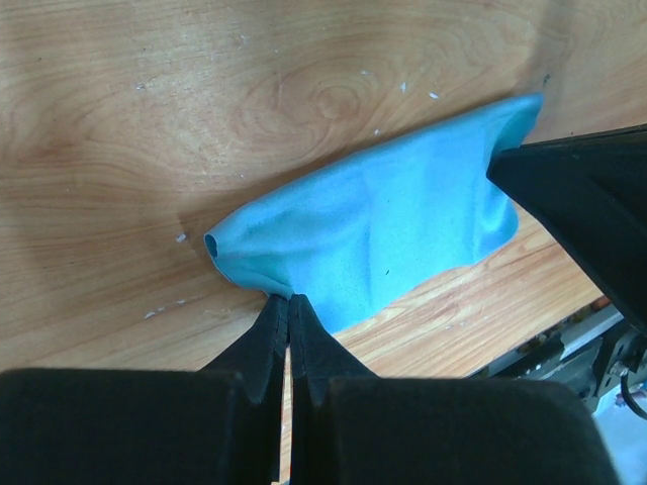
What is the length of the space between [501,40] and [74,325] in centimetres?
16.6

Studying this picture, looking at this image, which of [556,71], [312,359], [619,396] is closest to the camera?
[312,359]

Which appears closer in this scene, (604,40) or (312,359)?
(312,359)

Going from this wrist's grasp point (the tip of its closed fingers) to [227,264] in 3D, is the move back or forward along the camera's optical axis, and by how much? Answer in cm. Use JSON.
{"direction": "back", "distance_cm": 2.0}

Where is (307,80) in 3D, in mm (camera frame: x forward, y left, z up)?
(123, 5, 46)

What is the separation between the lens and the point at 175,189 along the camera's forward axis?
0.379ft

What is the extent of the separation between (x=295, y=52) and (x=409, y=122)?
5.0 centimetres

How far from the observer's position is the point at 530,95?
0.170 meters

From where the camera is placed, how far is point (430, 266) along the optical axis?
0.185 meters

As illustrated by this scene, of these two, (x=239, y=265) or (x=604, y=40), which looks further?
(x=604, y=40)

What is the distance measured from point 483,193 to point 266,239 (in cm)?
9.7

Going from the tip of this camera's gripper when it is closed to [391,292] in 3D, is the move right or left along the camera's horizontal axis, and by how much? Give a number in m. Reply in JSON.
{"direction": "right", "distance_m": 0.039}

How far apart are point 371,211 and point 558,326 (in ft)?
0.686

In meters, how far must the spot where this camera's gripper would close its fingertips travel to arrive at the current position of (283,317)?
0.030

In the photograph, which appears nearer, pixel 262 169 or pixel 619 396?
pixel 262 169

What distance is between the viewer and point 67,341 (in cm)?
11.7

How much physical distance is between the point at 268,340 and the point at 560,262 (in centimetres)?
21.0

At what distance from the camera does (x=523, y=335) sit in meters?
0.265

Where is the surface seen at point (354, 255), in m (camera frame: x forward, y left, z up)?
(0.157, -0.011, -0.005)

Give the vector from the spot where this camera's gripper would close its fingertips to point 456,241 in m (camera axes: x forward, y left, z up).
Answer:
(0.037, -0.067, 0.020)

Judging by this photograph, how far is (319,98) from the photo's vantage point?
0.419ft

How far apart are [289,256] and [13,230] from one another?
2.99 inches

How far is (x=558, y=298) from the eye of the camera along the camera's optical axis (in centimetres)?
27.0

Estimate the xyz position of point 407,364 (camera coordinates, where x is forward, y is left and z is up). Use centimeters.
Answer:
(21.3, -4.0, -5.9)

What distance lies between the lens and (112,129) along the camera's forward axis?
3.99 inches

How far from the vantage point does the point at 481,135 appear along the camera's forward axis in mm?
165

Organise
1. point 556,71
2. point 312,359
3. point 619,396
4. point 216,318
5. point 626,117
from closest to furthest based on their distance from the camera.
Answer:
point 312,359 → point 216,318 → point 556,71 → point 626,117 → point 619,396
